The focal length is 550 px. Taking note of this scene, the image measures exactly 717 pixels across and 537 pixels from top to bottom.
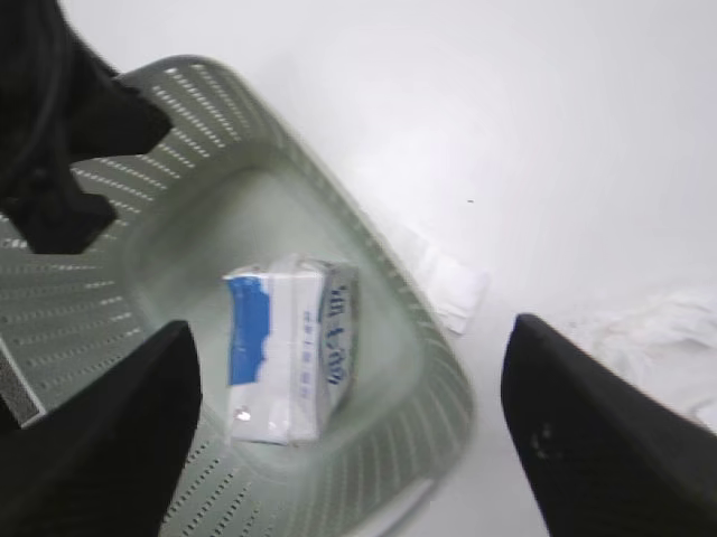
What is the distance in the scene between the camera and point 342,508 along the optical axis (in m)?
0.324

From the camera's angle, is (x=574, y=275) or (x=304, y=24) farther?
(x=304, y=24)

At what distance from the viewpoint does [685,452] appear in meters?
0.070

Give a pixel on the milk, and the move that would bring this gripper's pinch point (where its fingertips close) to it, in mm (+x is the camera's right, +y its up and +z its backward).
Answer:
[290, 352], offset (-31, -22, -129)

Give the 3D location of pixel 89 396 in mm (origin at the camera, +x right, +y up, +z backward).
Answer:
(-43, -23, -87)

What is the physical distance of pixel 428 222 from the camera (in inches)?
13.22

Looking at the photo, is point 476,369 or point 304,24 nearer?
point 476,369

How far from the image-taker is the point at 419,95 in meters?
0.341

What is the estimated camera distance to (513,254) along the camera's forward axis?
32.7 cm

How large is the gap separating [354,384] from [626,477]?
10.57 inches

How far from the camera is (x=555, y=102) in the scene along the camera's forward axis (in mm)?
327

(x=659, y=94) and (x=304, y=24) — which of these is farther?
(x=304, y=24)

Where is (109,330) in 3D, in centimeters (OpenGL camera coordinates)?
(-15.8, -5.2, -34.8)

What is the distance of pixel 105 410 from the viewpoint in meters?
0.083

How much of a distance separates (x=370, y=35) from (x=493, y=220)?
0.140 meters

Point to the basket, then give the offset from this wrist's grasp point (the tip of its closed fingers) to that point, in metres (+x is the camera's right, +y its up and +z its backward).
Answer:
[369,285], offset (0.006, 0.002, -0.219)

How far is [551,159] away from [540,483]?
0.255 meters

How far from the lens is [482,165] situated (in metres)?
0.333

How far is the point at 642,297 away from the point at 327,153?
0.667 ft
